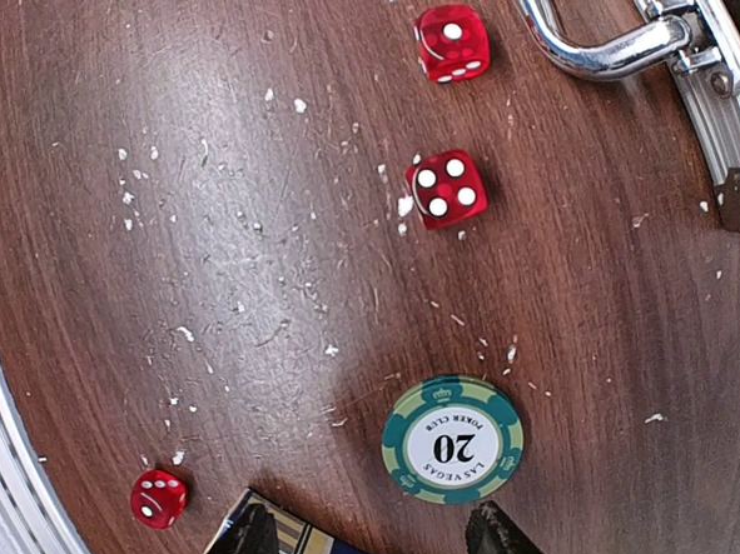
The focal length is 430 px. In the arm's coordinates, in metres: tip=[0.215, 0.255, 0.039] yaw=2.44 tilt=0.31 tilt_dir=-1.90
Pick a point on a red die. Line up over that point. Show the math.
Red die: pixel (451, 36)
Spot straight below the gripper: (382, 465)
Error right in the picture ≈ 0.020 m
Error up in the picture ≈ 0.115 m
Picture right, in the arm's axes = (cos(yaw), sin(yaw)) = (cos(2.44), sin(2.44)) = (-0.764, 0.645)
Picture up, in the arm's axes = (-sin(yaw), cos(yaw)) = (-0.645, -0.764)
Move = error right · picture right + error up · picture up = 0.020 · (-0.764, 0.645) + 0.115 · (-0.645, -0.764) = (-0.089, -0.075) m
Goal = tip + move = (0.215, 0.255) + (-0.089, -0.075) = (0.126, 0.180) m
Distance to move = √((-0.089)² + (-0.075)²) = 0.116 m
Already lined up (within 0.02 m)? 0.116 ≥ 0.02, so no
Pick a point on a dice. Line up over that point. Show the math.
Dice: pixel (159, 494)
Spot straight below the gripper: (382, 465)
Error right in the picture ≈ -0.076 m
Error up in the picture ≈ -0.016 m
Picture right, in the arm's axes = (cos(yaw), sin(yaw)) = (cos(2.44), sin(2.44)) = (-0.764, 0.645)
Picture up, in the arm's axes = (-sin(yaw), cos(yaw)) = (-0.645, -0.764)
Move = error right · picture right + error up · picture up = -0.076 · (-0.764, 0.645) + (-0.016) · (-0.645, -0.764) = (0.068, -0.037) m
Goal = tip + move = (0.215, 0.255) + (0.068, -0.037) = (0.283, 0.218) m
Distance to move = √(0.068² + (-0.037)²) = 0.077 m
Already lined up (within 0.02 m)? 0.077 ≥ 0.02, so no
